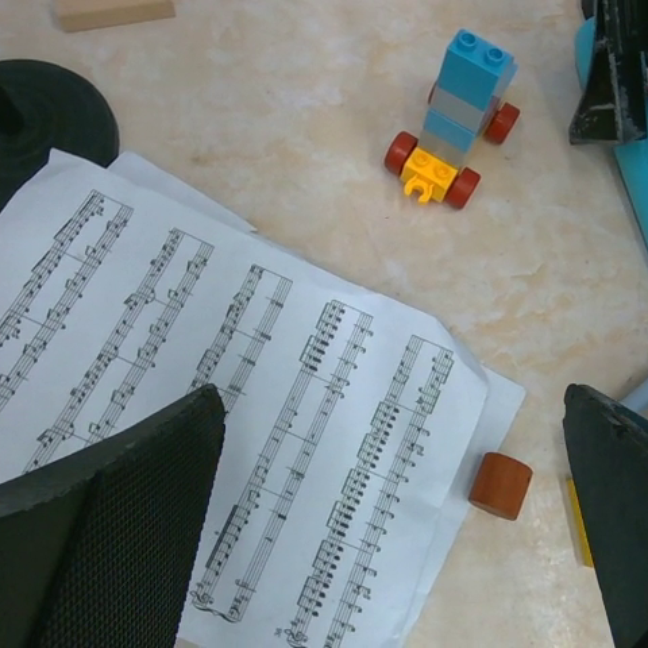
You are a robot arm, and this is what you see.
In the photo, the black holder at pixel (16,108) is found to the left of the gripper.
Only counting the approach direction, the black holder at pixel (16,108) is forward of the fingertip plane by 238 mm.
